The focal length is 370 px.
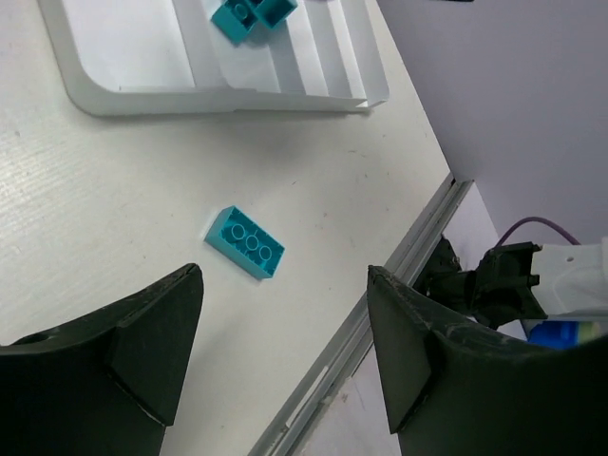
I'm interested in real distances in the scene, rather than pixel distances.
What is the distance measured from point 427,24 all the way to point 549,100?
0.22 metres

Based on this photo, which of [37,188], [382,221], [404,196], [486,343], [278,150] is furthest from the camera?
[404,196]

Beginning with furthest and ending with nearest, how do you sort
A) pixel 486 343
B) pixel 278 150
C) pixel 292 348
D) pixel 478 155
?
pixel 478 155, pixel 278 150, pixel 292 348, pixel 486 343

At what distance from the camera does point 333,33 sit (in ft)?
1.40

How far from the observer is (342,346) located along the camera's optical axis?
40.3 centimetres

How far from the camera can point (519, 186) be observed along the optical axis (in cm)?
66.3

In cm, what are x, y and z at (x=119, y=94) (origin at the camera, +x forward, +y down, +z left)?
(23.9, -8.9, 11.5)

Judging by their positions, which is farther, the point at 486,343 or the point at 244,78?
the point at 244,78

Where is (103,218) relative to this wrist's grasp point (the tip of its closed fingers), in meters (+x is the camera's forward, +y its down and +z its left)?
(0.110, -0.026, 0.130)

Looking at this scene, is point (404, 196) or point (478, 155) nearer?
point (404, 196)

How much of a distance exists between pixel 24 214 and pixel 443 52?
2.059 ft

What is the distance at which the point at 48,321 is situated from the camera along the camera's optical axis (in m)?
0.23

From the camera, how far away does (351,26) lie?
49.3cm

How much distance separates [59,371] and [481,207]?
762 millimetres

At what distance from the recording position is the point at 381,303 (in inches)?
4.79

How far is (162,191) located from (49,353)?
0.809 ft

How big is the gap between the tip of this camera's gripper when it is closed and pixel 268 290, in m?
0.20

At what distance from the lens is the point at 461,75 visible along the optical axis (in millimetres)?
614

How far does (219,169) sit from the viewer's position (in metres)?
0.33

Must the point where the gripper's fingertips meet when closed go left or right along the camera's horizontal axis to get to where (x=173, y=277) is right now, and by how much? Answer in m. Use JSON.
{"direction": "left", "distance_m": 0.036}

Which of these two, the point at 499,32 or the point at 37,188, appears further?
the point at 499,32

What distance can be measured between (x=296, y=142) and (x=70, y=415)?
0.36 meters

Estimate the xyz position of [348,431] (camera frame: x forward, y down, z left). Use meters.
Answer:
(0.384, 0.208, -0.053)

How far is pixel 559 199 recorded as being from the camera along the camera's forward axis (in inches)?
25.08

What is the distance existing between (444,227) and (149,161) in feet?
1.52

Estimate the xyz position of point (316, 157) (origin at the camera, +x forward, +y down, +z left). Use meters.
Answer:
(0.421, -0.084, -0.022)

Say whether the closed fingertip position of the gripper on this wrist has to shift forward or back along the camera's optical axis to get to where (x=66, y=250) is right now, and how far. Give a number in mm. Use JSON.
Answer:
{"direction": "forward", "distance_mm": 92}
